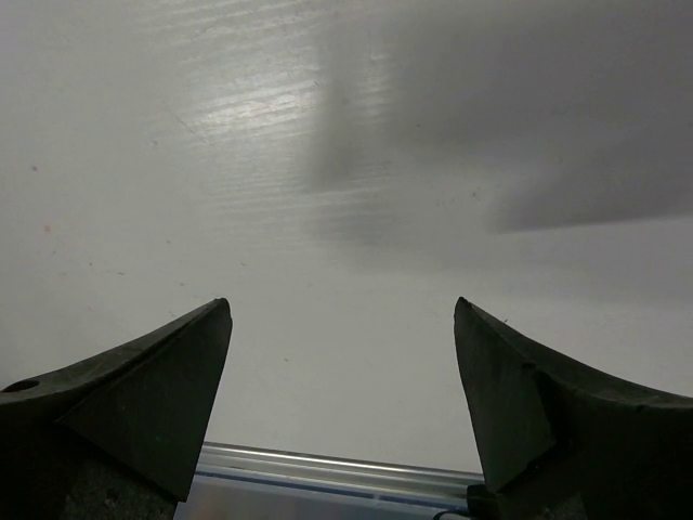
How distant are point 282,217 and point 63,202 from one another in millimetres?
116

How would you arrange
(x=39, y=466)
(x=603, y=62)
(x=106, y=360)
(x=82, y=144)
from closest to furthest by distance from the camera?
(x=39, y=466) → (x=106, y=360) → (x=603, y=62) → (x=82, y=144)

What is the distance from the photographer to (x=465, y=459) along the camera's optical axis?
12.01 inches

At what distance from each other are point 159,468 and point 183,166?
0.122m

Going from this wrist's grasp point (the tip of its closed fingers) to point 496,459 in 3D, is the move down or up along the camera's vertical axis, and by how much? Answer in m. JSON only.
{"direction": "down", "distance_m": 0.031}

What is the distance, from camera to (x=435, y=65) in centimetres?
13.0

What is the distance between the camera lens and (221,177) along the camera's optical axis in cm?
17.7

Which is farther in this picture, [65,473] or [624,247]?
[624,247]

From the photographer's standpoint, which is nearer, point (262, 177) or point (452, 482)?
point (262, 177)

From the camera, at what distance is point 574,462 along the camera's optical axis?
0.218ft

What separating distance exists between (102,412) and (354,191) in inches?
4.59

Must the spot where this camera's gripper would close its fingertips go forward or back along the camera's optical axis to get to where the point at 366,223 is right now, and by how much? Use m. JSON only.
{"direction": "forward", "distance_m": 0.029}

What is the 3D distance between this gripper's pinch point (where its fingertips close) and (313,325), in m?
0.088

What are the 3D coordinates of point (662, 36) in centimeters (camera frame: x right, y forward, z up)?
(8.3, 11.3, 6.0)

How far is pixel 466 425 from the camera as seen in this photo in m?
0.272

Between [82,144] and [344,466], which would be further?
[344,466]

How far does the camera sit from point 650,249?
15.7cm

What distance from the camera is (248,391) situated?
0.304m

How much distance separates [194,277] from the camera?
0.228 meters

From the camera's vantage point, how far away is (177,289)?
0.238 meters

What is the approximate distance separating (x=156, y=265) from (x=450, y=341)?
16.1 centimetres

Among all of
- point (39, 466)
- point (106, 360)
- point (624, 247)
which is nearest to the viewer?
point (39, 466)

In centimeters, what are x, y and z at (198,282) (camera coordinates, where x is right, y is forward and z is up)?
(-8.5, 22.9, -1.3)

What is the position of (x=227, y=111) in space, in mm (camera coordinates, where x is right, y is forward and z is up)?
(-47, 156, 54)

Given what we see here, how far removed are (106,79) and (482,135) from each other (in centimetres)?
13.9

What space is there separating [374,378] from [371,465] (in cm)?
13.0

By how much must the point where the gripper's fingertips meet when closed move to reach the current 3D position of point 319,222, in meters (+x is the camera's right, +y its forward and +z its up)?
(-0.010, 0.034, 0.034)
